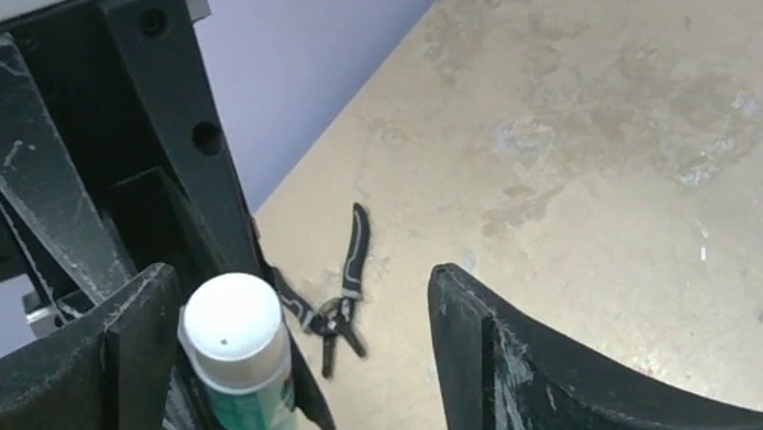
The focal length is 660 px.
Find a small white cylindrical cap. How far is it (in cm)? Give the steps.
Position in the image: (234, 325)
Edges: (189, 345), (283, 321)
Span in pixels = sqrt((283 - 189)^2 + (345 - 321)^2) = 97 px
Actual span ≈ 1.9 cm
Depth = focal length * actual span / span in pixels = 660 * 1.9 / 97 = 12.9 cm
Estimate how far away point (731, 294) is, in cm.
40.4
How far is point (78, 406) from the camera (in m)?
0.09
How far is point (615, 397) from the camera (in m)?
0.08
